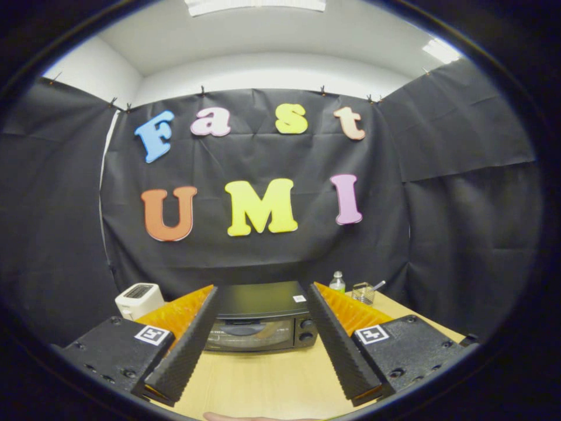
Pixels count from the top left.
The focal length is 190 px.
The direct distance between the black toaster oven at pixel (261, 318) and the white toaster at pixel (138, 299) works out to 42.2 centimetres.
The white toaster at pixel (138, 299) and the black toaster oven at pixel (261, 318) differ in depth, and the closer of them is the black toaster oven.
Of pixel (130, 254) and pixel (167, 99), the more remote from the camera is pixel (167, 99).
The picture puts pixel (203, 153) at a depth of 90.0 centimetres.
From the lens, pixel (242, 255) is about 85.5 centimetres away.
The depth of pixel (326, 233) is 93.1 centimetres.
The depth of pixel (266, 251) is 87.7 centimetres.
